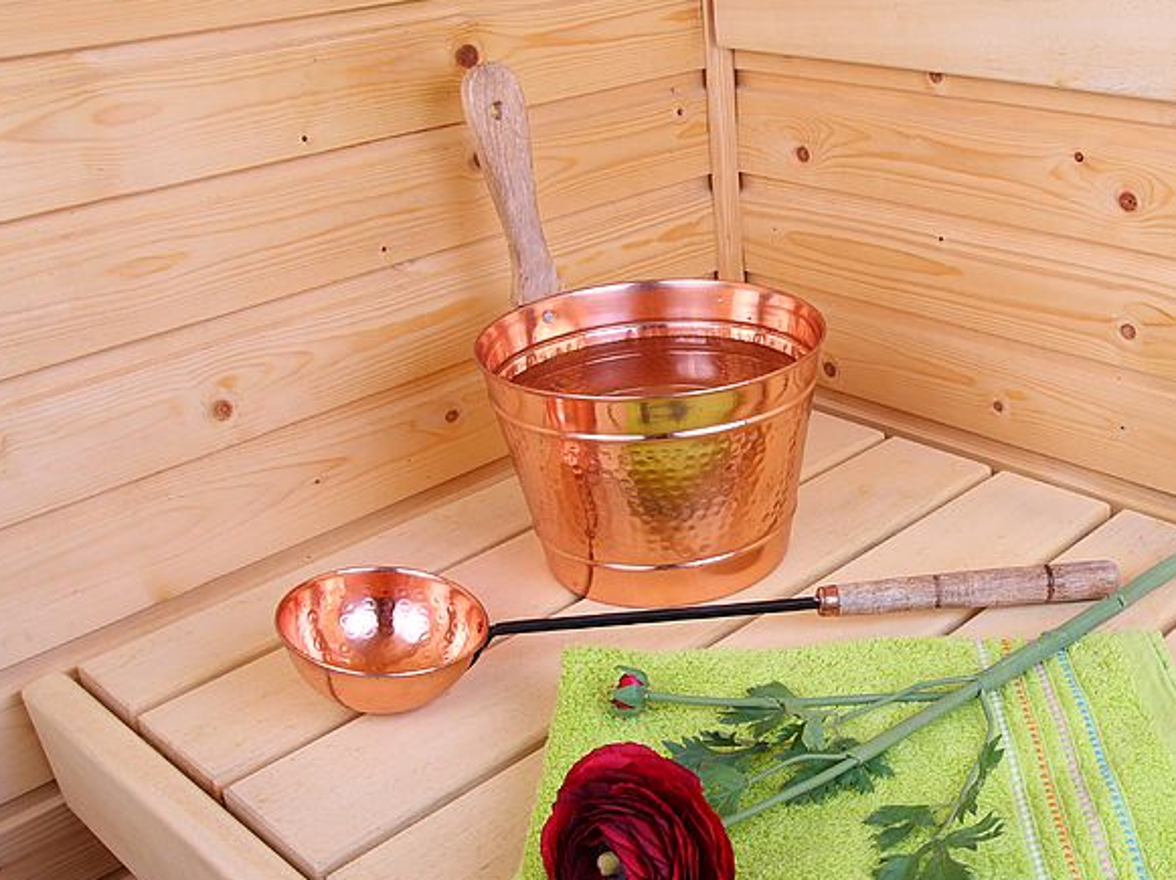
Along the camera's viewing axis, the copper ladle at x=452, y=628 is 40.9 inches out.
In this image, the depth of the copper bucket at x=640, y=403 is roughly 39.3 inches.
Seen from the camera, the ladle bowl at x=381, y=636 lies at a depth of 40.8 inches.
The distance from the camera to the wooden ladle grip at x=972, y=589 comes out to 42.1 inches.
